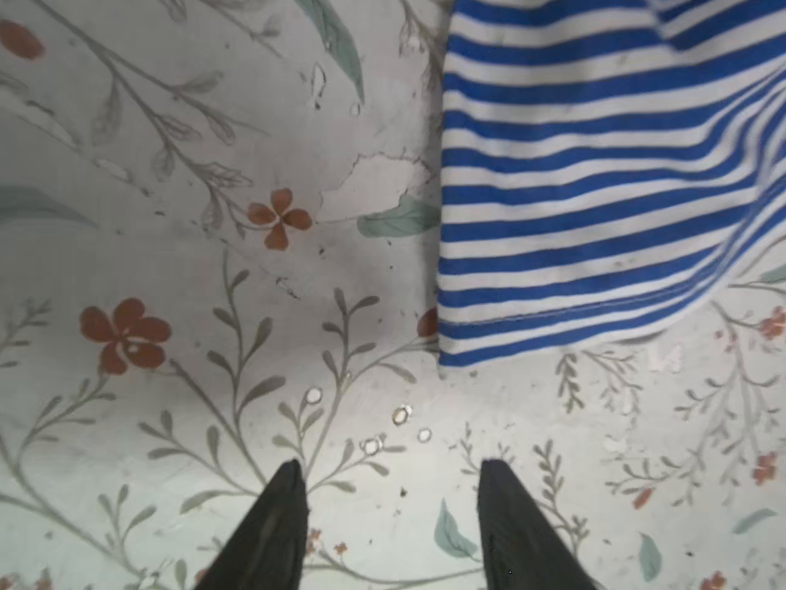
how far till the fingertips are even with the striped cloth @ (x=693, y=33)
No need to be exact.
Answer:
approximately 6 centimetres
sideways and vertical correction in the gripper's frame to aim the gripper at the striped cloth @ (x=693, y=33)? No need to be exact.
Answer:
right: 8 centimetres and up: 9 centimetres
